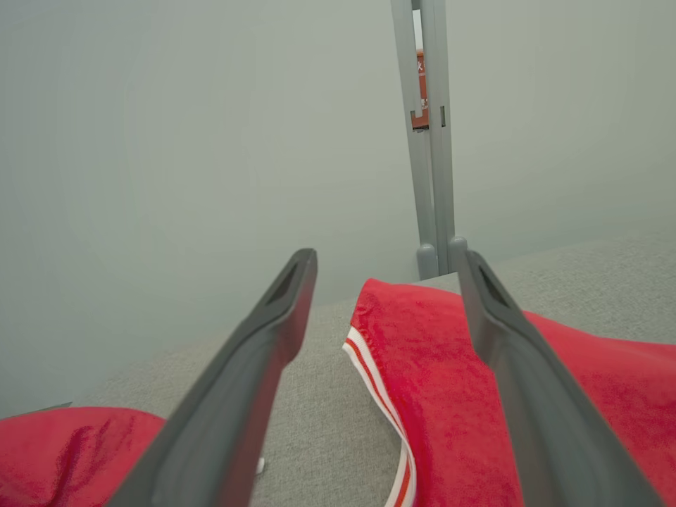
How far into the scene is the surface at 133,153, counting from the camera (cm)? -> Approximately 55.5 cm
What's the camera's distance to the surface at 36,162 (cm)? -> Approximately 54.9 cm
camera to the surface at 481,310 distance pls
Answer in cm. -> Approximately 8.1 cm
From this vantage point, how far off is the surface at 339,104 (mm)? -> Approximately 543 mm
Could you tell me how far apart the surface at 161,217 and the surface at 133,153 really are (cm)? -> Approximately 10.9 cm
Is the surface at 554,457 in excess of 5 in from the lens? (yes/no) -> No
